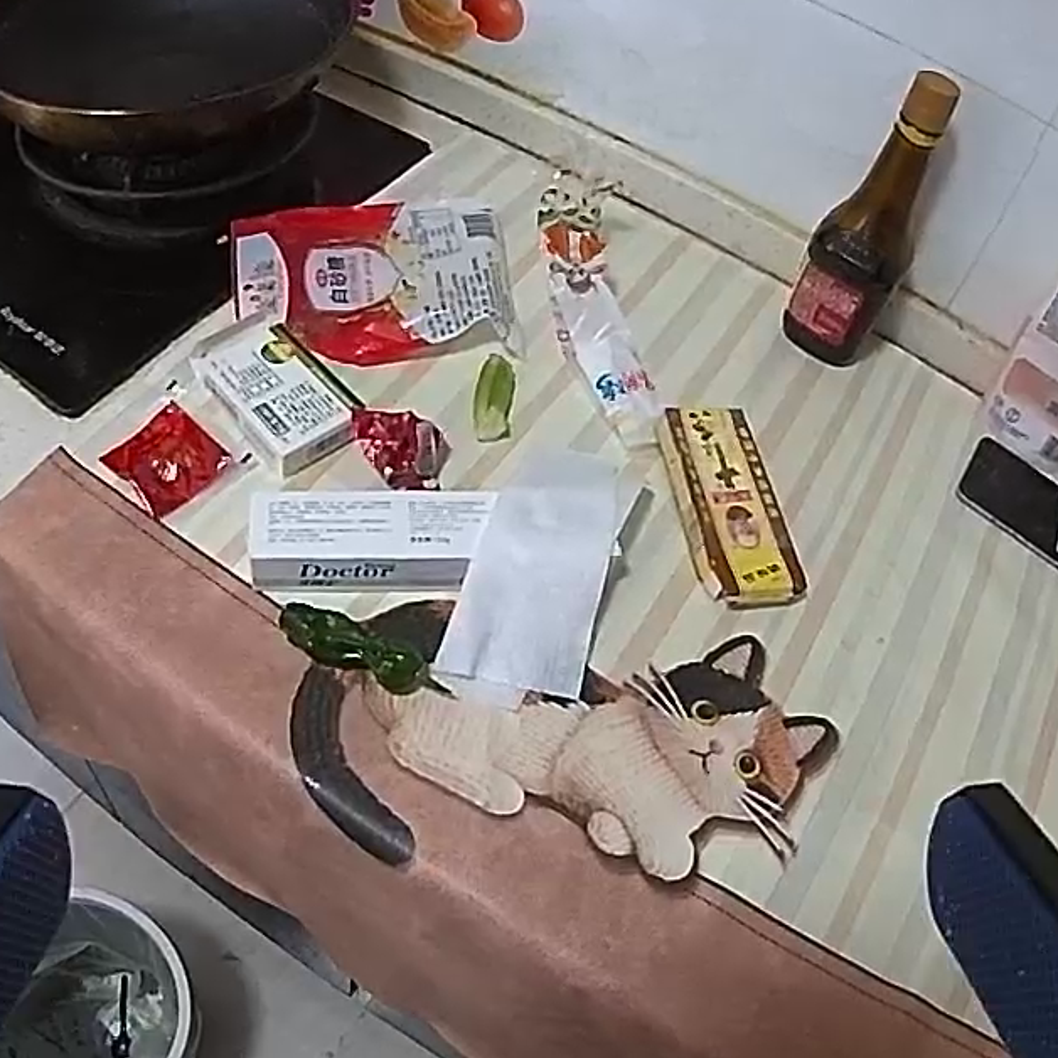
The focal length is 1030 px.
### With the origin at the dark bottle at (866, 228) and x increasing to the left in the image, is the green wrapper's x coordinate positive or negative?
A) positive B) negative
A

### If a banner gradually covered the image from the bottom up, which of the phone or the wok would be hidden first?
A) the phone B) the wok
A

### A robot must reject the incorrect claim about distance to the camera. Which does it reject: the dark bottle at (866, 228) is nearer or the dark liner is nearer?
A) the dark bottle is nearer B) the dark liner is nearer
B

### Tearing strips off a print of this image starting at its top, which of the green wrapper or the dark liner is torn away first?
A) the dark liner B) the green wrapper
B

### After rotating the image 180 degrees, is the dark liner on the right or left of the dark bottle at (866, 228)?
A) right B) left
A

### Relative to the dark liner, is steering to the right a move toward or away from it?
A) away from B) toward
A

